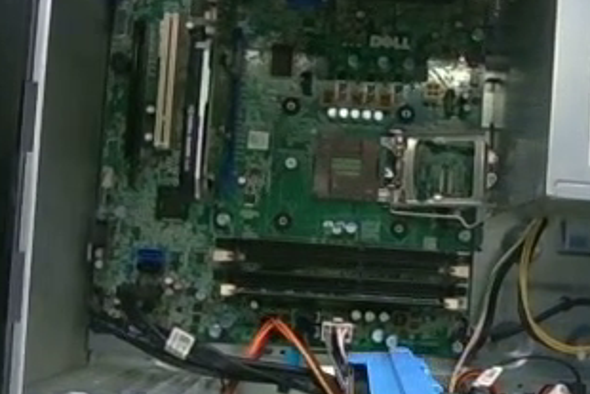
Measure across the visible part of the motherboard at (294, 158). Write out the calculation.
Actual span ≈ 24.5 cm
Edge pixels: (106, 144), (491, 174)
Apparent span = √((491 - 106)² + (174 - 144)²) = 386 px
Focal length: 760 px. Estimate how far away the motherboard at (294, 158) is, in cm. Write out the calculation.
Distance from the camera = focal length × actual span / apparent span = 760 × 24.5 / 386 = 48.2 cm
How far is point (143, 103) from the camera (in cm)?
48.5
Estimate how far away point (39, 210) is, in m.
0.376
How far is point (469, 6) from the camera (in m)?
0.492
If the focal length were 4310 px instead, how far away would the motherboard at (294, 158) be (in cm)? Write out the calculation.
Distance from the camera = focal length × actual span / apparent span = 4310 × 24.5 / 386 = 273.6 cm
